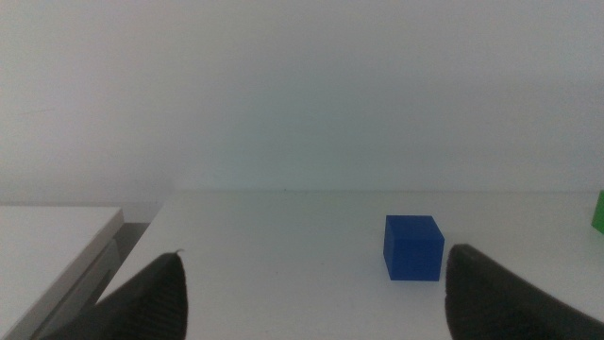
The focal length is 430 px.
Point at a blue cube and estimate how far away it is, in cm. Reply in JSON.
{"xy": [413, 247], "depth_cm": 43.5}
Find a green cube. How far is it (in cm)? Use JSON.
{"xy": [598, 210], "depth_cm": 54.5}
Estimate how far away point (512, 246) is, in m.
0.514
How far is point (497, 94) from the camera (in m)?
0.601
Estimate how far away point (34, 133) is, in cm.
62.1
